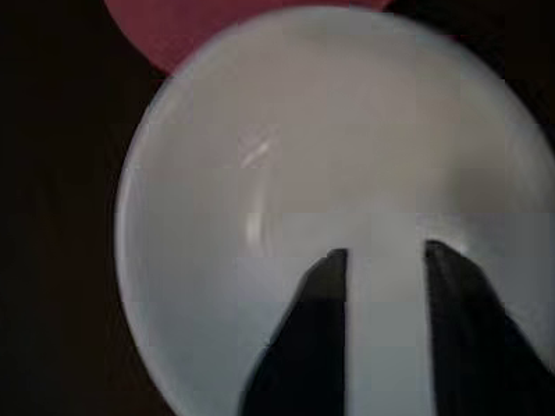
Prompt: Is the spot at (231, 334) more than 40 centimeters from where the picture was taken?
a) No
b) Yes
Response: a

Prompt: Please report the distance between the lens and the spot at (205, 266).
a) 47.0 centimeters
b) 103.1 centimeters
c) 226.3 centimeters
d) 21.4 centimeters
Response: d

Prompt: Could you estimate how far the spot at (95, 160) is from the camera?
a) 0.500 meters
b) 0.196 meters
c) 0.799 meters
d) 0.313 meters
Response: d

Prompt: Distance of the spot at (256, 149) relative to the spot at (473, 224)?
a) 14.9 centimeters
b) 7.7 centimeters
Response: b

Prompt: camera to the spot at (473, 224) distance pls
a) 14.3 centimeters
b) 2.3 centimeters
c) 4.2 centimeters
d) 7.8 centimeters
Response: a

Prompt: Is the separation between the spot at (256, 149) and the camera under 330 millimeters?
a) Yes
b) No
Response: a

